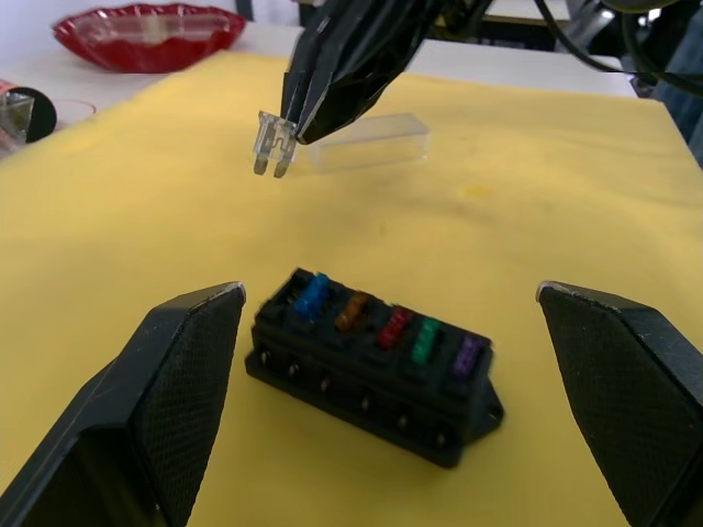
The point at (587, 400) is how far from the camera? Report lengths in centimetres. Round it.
around 8 centimetres
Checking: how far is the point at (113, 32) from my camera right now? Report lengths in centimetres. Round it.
around 54 centimetres
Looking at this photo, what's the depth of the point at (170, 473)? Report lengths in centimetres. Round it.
around 7 centimetres
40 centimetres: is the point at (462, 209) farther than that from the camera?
no
